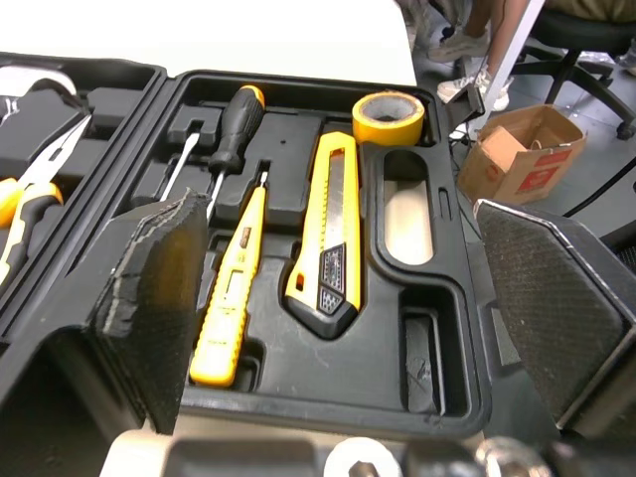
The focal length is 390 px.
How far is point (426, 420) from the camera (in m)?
0.152
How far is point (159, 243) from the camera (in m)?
0.067
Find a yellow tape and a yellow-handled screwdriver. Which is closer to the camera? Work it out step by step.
Yellow tape: pixel (388, 116), depth ≈ 25.8 cm
Yellow-handled screwdriver: pixel (213, 367), depth ≈ 16.2 cm
Comparison: 16.2 < 25.8
Closer: yellow-handled screwdriver
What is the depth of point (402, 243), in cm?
20.9
